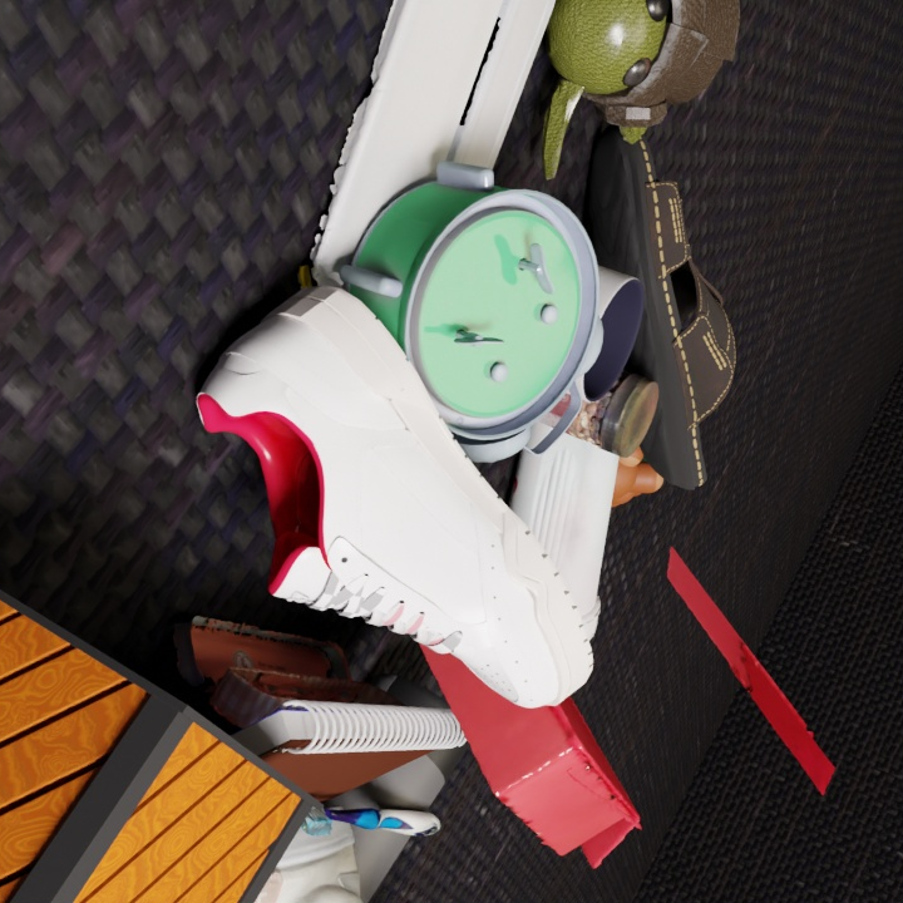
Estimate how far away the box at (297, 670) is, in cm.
63.9
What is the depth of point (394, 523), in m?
0.495
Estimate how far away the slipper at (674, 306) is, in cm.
80.9
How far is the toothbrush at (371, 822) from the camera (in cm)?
68.9
